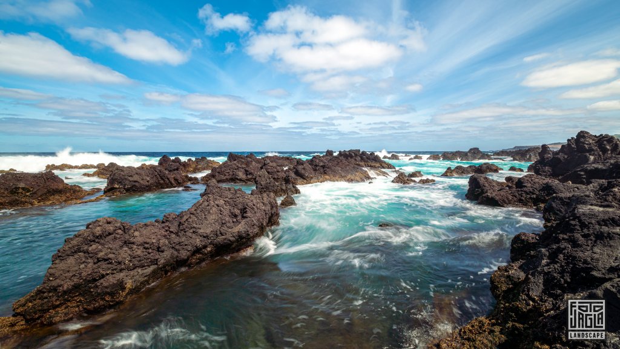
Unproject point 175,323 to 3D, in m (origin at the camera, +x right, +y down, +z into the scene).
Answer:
(-2.66, 2.94, 4.81)

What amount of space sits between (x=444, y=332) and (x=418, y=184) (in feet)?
71.6

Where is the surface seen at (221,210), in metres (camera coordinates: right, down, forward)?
(-3.01, 1.24, 8.32)

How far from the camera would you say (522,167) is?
4372cm

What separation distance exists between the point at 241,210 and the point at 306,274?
357cm

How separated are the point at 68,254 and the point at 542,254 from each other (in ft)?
32.8

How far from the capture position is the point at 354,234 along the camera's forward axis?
1013cm

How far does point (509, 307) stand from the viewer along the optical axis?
4062 mm

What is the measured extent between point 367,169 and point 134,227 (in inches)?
1095

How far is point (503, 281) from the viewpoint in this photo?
4.96m

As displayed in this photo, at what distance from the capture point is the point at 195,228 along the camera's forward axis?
7.24m

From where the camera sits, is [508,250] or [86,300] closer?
[86,300]

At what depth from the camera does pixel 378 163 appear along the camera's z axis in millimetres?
36875

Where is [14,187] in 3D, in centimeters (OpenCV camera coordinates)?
(-1755, 79, 1446)

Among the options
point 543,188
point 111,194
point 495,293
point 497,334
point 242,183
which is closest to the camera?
point 497,334

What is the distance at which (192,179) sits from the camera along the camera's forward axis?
25.4 metres

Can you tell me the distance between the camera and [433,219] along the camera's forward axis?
39.3 feet

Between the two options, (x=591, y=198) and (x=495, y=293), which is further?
(x=591, y=198)

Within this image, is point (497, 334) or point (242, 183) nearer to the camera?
point (497, 334)

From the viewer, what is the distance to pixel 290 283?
247 inches

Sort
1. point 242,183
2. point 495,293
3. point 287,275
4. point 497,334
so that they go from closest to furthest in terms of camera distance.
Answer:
point 497,334
point 495,293
point 287,275
point 242,183

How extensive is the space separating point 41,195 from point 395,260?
2089 cm

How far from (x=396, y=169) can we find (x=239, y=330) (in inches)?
1419
